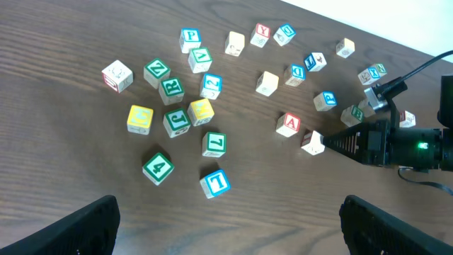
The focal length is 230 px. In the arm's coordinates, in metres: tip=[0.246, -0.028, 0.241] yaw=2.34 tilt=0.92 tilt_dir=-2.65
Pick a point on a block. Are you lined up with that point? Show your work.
Block: at (117, 74)
Where the gripper would land if it went straight down: (163, 222)
Gap right in the picture ≈ -0.093 m
Gap up in the picture ≈ 0.199 m
Picture right, in the arm's axes = (cos(yaw), sin(yaw)) = (cos(2.34), sin(2.34)) = (-0.696, 0.718)
Picture up, in the arm's axes = (-sin(yaw), cos(yaw)) = (-0.718, -0.696)
Move = gap right × picture right + gap up × picture up = -0.093 × (-0.696, 0.718) + 0.199 × (-0.718, -0.696) = (-0.078, -0.205) m
New position = tip + move = (0.246, -0.028) + (-0.078, -0.205) = (0.168, -0.233) m
Length of the move = √((-0.078)² + (-0.205)²) = 0.219 m
Lined up (within 0.02 m)? 0.219 ≥ 0.02, so no
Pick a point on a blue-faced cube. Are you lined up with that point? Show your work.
Blue-faced cube: at (211, 82)
Where the gripper would land if it went straight down: (163, 222)
Gap right in the picture ≈ 0.048 m
Gap up in the picture ≈ 0.216 m
Picture right, in the arm's axes = (cos(yaw), sin(yaw)) = (cos(2.34), sin(2.34)) = (-0.696, 0.718)
Picture up, in the arm's axes = (-sin(yaw), cos(yaw)) = (-0.718, -0.696)
Move = gap right × picture right + gap up × picture up = 0.048 × (-0.696, 0.718) + 0.216 × (-0.718, -0.696) = (-0.188, -0.116) m
New position = tip + move = (0.246, -0.028) + (-0.188, -0.116) = (0.058, -0.144) m
Length of the move = √((-0.188)² + (-0.116)²) = 0.221 m
Lined up (within 0.02 m)? 0.221 ≥ 0.02, so no
